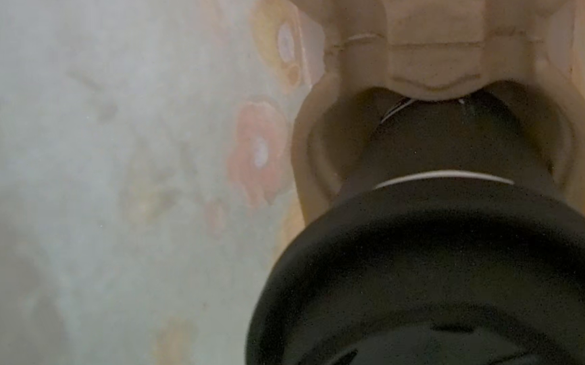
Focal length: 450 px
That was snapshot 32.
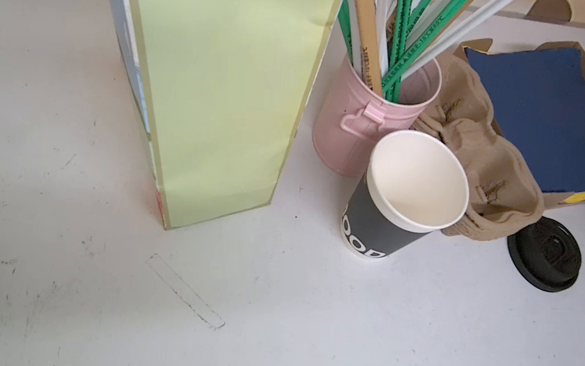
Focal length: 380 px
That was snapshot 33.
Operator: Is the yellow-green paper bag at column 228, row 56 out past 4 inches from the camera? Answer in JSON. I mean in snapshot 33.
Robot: {"value": true}
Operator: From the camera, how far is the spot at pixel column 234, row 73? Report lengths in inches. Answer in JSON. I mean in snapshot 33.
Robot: {"value_in": 8.7}
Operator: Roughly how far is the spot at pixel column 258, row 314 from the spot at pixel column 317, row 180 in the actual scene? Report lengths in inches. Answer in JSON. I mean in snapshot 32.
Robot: {"value_in": 2.6}
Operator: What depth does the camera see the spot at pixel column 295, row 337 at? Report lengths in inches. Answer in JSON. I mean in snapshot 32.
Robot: {"value_in": 3.3}
